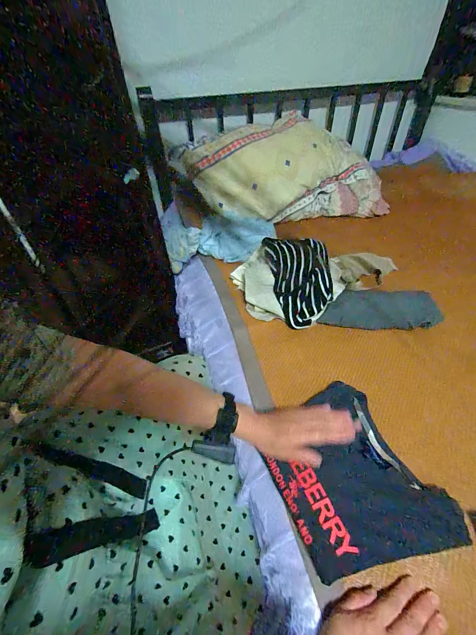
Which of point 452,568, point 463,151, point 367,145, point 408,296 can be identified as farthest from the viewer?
point 367,145

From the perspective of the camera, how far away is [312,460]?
0.418 meters

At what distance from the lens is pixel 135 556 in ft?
1.311

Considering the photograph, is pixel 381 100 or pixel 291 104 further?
pixel 381 100

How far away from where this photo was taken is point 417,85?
124.2cm

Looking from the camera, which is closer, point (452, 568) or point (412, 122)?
point (452, 568)

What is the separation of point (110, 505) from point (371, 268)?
0.860m

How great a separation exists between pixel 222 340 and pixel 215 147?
0.682 metres

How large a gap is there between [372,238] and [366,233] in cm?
3.2

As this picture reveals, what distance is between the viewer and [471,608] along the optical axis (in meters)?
0.334

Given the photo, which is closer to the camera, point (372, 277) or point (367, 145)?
point (372, 277)

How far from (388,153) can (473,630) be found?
1856 millimetres

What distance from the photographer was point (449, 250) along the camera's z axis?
948 mm

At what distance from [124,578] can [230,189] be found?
106.9 centimetres

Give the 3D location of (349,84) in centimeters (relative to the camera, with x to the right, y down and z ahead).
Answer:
(49.5, -103.2, 121.8)

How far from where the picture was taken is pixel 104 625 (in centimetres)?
33.6

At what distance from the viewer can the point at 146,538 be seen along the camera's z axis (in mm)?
460

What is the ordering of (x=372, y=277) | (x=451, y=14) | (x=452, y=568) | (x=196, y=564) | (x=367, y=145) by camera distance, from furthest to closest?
(x=367, y=145)
(x=451, y=14)
(x=372, y=277)
(x=196, y=564)
(x=452, y=568)

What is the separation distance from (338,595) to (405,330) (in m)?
0.520

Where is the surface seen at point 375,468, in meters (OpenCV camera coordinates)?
(0.215, 0.236, 0.429)

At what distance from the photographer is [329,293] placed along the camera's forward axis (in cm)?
69.1

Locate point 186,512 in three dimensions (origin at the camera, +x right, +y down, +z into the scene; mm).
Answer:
(-97, 368, 518)

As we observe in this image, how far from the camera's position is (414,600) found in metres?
0.344
